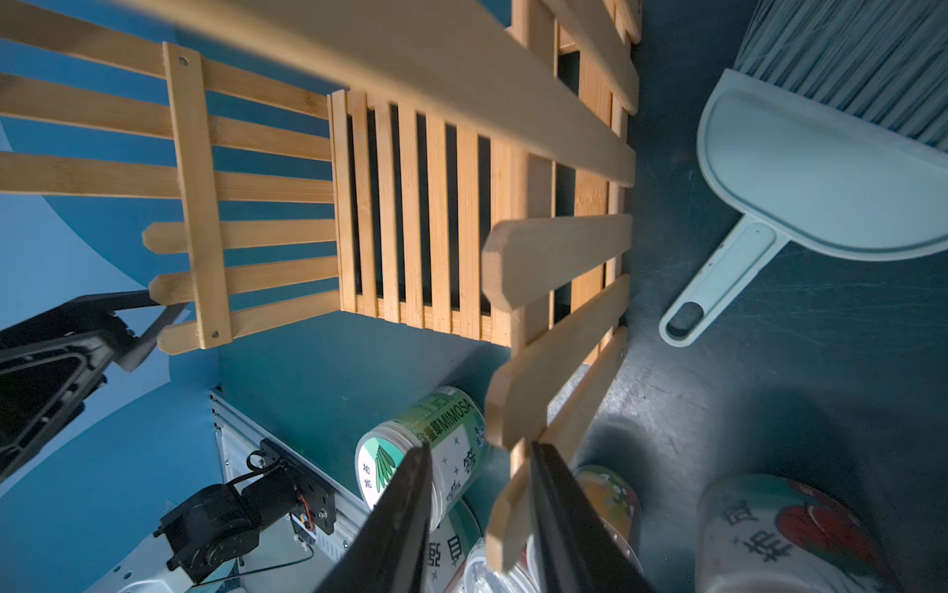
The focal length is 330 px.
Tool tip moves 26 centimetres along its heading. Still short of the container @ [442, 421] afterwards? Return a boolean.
false

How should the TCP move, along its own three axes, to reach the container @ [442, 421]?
left 2.9 centimetres, then down 13.3 centimetres, then forward 13.3 centimetres

